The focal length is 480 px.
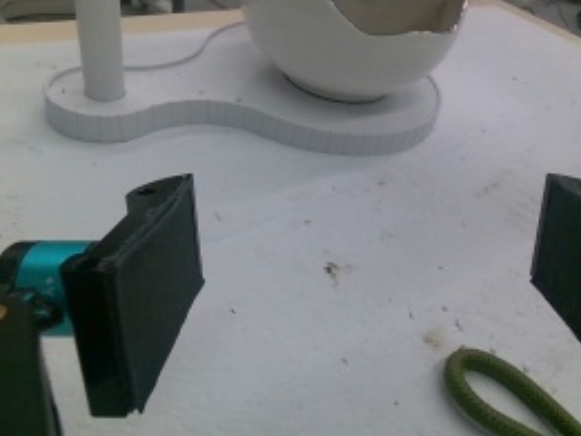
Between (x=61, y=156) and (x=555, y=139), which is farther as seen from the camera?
(x=555, y=139)

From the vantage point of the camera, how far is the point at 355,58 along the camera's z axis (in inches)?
9.95

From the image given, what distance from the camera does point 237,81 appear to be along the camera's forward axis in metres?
0.297

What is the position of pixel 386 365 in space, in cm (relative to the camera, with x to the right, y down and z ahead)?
(3.6, 5.5, 17.9)

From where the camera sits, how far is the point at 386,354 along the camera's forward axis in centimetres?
18.3

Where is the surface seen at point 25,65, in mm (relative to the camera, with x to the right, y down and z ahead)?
(-159, -92, 297)

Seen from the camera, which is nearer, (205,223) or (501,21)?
(205,223)

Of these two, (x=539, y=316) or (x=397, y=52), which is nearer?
(x=539, y=316)

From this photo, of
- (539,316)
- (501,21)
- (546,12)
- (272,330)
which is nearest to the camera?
(272,330)

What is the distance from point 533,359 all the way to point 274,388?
0.353 ft

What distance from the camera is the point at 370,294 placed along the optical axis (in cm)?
20.4

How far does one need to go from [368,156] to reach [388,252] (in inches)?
3.12

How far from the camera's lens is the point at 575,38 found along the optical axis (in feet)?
1.977

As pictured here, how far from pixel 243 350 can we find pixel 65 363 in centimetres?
5.7

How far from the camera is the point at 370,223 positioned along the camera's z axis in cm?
23.8

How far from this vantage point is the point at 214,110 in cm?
27.6

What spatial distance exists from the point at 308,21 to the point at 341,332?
15.6 centimetres

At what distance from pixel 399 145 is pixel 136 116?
0.152 meters

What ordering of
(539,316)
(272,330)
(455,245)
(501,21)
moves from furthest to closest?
(501,21)
(455,245)
(539,316)
(272,330)

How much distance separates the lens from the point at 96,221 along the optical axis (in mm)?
209

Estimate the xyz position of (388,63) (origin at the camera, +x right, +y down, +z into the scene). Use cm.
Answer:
(5.4, -8.5, 25.8)

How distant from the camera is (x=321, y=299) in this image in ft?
0.649
